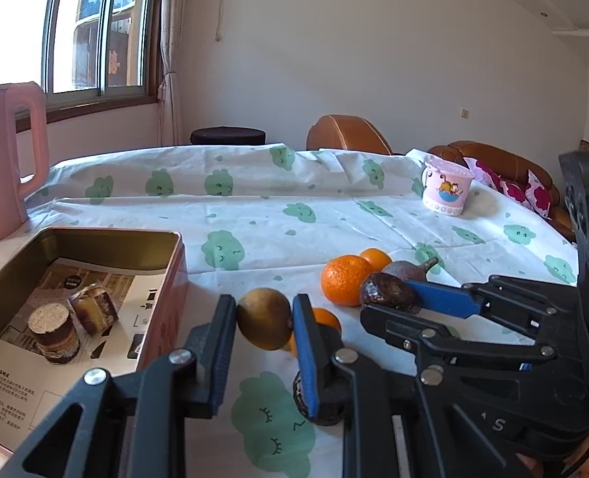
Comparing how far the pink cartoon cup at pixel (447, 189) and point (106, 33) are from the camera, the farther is point (106, 33).
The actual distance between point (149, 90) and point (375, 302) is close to 2.40 metres.
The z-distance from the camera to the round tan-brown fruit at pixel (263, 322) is 0.11 metres.
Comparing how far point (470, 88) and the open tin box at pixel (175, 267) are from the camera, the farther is point (470, 88).
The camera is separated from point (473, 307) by 0.14 metres.
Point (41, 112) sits 0.23 metres from the camera.
